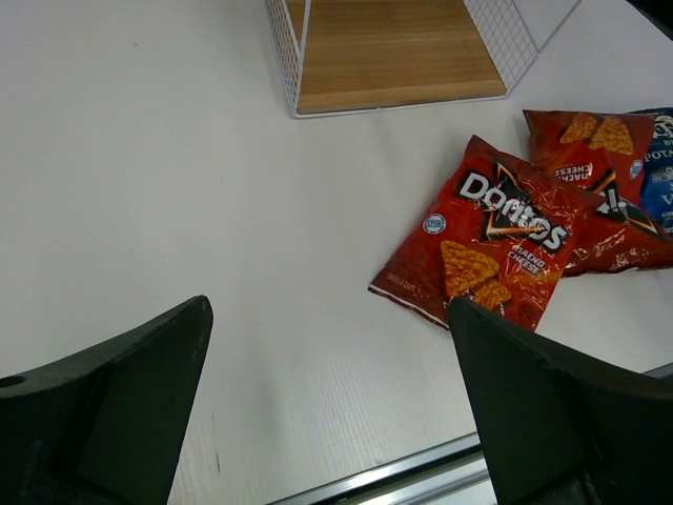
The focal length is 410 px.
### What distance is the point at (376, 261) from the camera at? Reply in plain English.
It's about 43.8 centimetres away.

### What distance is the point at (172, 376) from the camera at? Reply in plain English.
It's about 11.3 centimetres away.

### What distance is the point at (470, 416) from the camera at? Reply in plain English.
It's about 39.8 centimetres away.

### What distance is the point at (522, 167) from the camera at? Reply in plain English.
It's about 44.7 centimetres away.

